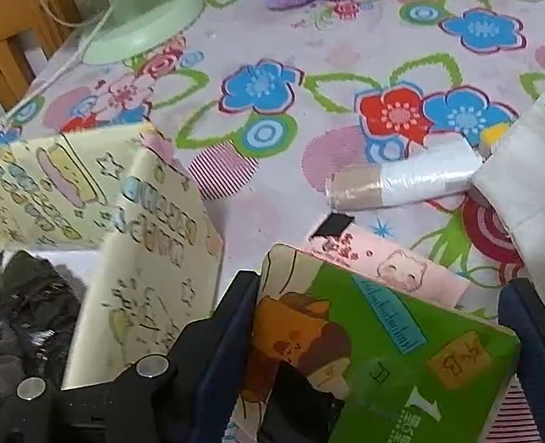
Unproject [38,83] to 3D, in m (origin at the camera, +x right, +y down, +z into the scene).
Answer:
(-0.306, -0.157, 0.485)

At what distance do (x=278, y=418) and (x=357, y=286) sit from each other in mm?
39

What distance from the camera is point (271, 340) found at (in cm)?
10.7

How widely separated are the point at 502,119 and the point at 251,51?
0.246m

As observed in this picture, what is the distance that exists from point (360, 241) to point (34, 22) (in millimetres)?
624

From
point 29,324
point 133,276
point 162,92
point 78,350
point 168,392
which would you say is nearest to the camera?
point 168,392

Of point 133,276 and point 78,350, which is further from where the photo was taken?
point 133,276

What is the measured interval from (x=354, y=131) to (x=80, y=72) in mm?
352

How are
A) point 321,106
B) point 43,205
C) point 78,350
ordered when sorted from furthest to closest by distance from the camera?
1. point 321,106
2. point 43,205
3. point 78,350

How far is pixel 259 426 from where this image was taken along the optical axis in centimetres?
10.1

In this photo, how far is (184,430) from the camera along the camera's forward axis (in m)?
0.073

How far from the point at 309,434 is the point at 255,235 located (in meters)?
0.180

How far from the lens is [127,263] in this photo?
16.1 centimetres

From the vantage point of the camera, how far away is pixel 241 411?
10.4 centimetres

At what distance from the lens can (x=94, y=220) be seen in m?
0.248

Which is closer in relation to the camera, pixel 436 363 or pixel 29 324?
pixel 436 363

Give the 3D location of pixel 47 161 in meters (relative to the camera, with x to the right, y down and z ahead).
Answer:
(-0.125, -0.028, 0.218)

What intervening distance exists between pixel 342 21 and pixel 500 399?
410mm

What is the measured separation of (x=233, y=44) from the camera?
1.397 feet

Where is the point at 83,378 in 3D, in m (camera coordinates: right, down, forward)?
(-0.064, 0.052, 0.130)

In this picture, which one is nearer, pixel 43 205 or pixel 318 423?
pixel 318 423

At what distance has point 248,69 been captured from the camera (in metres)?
0.379

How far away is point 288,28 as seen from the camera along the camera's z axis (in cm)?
42.5
